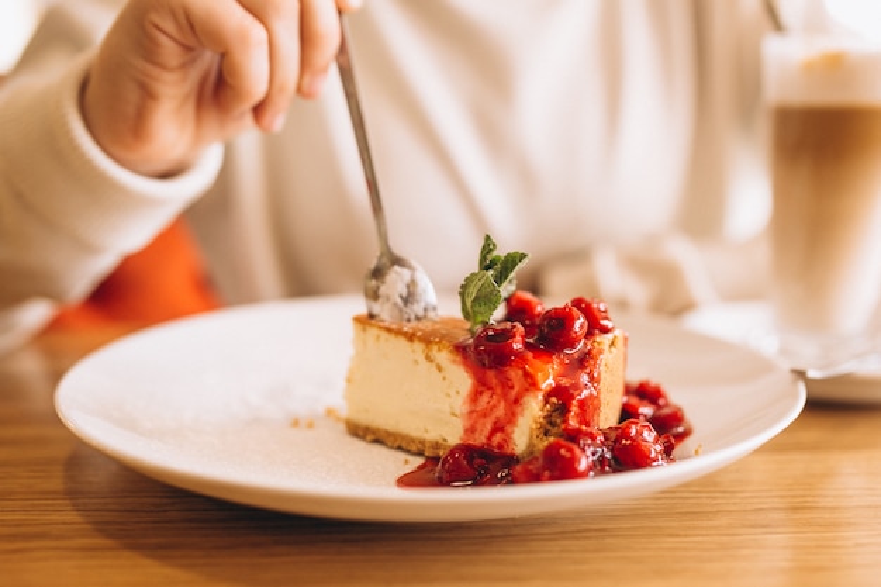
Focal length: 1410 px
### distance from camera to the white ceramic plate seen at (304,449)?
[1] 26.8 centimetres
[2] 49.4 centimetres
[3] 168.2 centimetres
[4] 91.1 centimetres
[2] 49.4 centimetres

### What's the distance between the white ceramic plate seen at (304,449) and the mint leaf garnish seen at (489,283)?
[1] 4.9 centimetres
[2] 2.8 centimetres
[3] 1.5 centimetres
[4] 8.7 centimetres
[4] 8.7 centimetres

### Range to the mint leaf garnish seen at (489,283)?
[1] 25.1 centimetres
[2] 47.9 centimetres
[2] 47.9 centimetres

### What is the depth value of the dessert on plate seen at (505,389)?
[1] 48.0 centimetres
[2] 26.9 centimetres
[1] 48.0 centimetres

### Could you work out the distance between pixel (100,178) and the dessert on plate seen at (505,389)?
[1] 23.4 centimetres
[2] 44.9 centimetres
[1] 23.4 centimetres

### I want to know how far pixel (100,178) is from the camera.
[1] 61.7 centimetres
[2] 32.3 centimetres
[1] 61.7 centimetres

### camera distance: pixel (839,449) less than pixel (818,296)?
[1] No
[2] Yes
[2] Yes

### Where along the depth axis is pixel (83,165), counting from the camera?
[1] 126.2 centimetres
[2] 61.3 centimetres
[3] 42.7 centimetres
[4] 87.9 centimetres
[2] 61.3 centimetres

